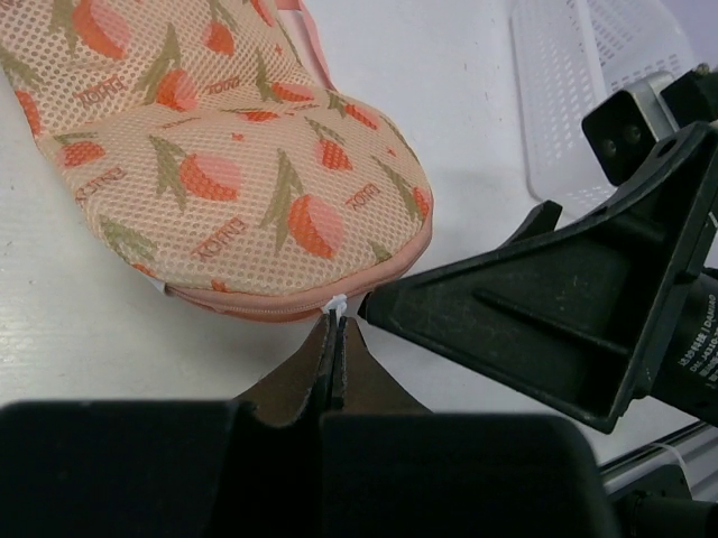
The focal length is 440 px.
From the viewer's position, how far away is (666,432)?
1.490 ft

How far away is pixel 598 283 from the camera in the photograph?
142 mm

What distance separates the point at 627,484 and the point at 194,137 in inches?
17.10

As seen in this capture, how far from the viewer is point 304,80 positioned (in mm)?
265

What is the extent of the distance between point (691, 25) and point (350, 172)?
0.651 metres

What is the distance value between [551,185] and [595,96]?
0.085 metres

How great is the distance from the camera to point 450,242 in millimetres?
357

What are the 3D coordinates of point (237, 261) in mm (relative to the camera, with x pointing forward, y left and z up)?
(158, 43, 4)

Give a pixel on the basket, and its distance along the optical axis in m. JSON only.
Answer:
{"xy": [585, 90], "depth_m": 0.376}

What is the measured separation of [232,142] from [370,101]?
0.203 m

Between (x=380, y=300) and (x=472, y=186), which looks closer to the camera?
(x=380, y=300)

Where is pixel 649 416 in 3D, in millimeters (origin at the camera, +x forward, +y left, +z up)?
(445, -299, -148)

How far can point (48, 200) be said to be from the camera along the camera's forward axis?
8.28 inches

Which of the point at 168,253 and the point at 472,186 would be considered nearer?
the point at 168,253

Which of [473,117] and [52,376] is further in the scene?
[473,117]

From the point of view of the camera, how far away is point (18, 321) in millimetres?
190

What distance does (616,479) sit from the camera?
374mm

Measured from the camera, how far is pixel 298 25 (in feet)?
1.098
